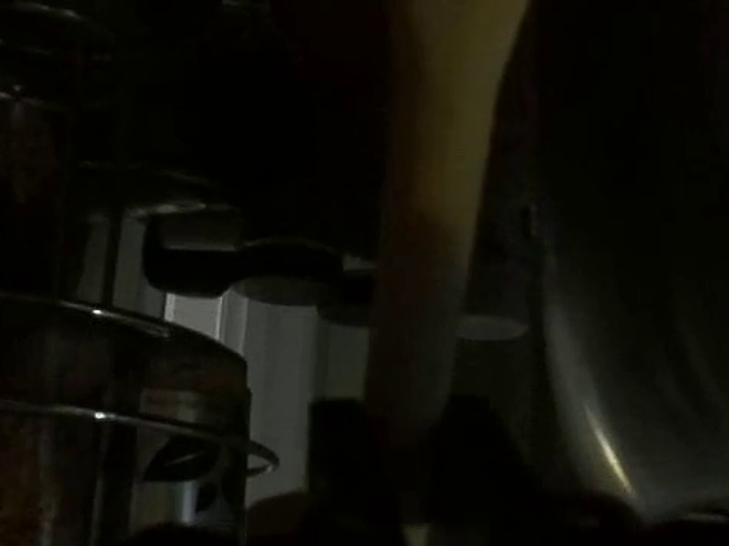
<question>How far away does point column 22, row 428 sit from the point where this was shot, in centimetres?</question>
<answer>23.8 cm</answer>
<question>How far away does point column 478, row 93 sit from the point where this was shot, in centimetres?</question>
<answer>13.2 cm</answer>
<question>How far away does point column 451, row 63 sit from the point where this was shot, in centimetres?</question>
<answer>13.1 cm</answer>
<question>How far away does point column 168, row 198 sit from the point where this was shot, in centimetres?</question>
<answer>42.0 cm</answer>
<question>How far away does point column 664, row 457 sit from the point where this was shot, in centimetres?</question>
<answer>23.8 cm</answer>
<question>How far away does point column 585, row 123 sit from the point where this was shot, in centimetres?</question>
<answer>25.0 cm</answer>
